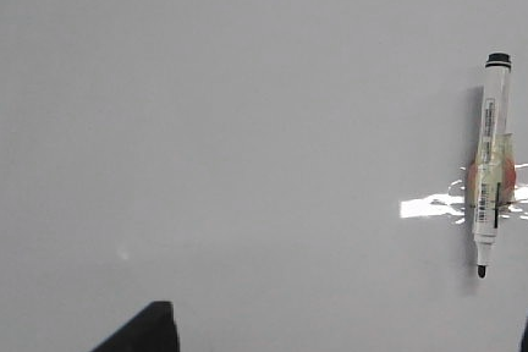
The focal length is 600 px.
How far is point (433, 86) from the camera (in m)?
0.394
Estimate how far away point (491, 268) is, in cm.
38.2
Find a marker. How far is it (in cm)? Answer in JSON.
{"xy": [489, 158], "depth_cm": 36.4}
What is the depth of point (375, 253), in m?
0.385
